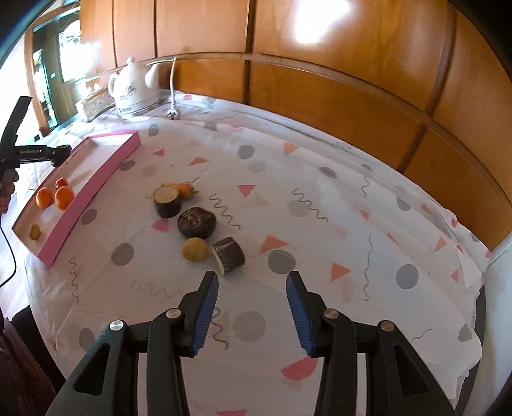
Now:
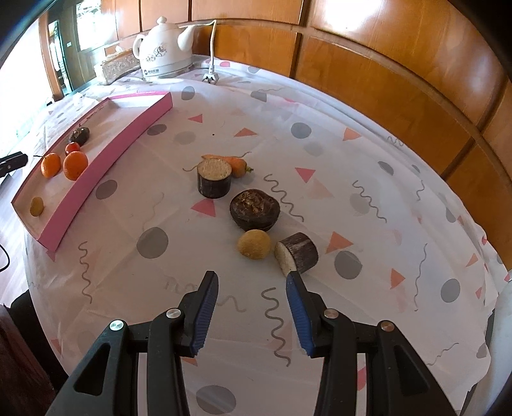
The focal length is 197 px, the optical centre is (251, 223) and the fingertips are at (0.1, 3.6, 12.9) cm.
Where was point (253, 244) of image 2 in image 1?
[190, 248]
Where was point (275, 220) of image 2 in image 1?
[212, 229]
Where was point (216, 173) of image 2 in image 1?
[166, 197]
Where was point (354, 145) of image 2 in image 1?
[295, 156]
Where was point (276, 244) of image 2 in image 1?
[210, 248]
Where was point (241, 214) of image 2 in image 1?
[183, 227]
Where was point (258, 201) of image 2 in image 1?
[196, 215]
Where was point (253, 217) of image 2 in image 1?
[191, 228]
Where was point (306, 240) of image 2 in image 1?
[230, 241]
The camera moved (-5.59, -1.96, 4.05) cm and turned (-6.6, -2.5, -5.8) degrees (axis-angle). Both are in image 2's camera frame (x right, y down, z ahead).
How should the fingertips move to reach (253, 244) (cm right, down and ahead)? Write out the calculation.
In image 1: (190, 248)
Lens distortion: small
Without the rotation = (190, 248) rotated by (6.6, 2.5, 5.8) degrees = (199, 219)
Parallax in x = 199 - 253 = -54 px
Pixels from centre = 199 - 251 = -52 px
Depth = (focal length * move right - pixels from centre * move ahead) / parallax = (197 * (-5.59) - (-52) * 4.05) / (-54) = (-1101.23 - (-210.6)) / (-54) = -890.63 / (-54) = 16.5 cm
Right of the camera = (x - centre x) * depth / focal length = (253 - 251) * 16.5 / 197 = 0.2 cm
Down from the camera = (y - centre y) * depth / focal length = (244 - 223) * 16.5 / 197 = 1.8 cm
From the fingertips = (right, down, depth) - fingertips = (0.2, 1.8, 16.5) - (0.1, 3.6, 12.9) = (0.1, -1.8, 3.6) cm
Is that point where the fingertips would close? no
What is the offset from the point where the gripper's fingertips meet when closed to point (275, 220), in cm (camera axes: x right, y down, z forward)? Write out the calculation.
In image 1: (212, 229)
Lens distortion: small
Without the rotation = (212, 229) rotated by (6.6, 2.5, 5.8) degrees = (221, 203)
Parallax in x = 221 - 275 = -54 px
Pixels from centre = 221 - 251 = -30 px
Depth = (focal length * move right - pixels from centre * move ahead) / parallax = (197 * (-5.59) - (-30) * 4.05) / (-54) = (-1101.23 - (-121.5)) / (-54) = -979.73 / (-54) = 18.1 cm
Right of the camera = (x - centre x) * depth / focal length = (275 - 251) * 18.1 / 197 = 2.2 cm
Down from the camera = (y - centre y) * depth / focal length = (220 - 223) * 18.1 / 197 = -0.3 cm
From the fingertips = (right, down, depth) - fingertips = (2.2, -0.3, 18.1) - (0.1, 3.6, 12.9) = (2.1, -3.9, 5.2) cm
Is that point where the fingertips would close? no
